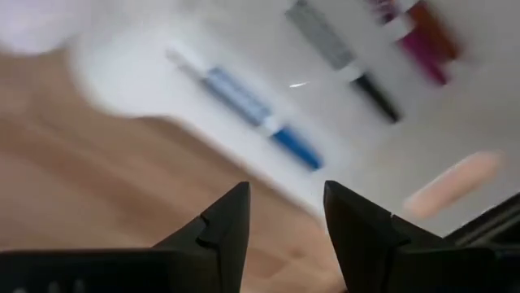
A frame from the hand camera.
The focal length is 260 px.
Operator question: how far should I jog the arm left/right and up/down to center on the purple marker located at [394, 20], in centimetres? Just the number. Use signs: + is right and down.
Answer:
(7, -7)
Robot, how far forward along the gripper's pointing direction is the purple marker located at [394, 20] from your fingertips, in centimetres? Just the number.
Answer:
7
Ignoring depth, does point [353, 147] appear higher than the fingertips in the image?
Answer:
yes
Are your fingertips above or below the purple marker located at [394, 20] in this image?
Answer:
below
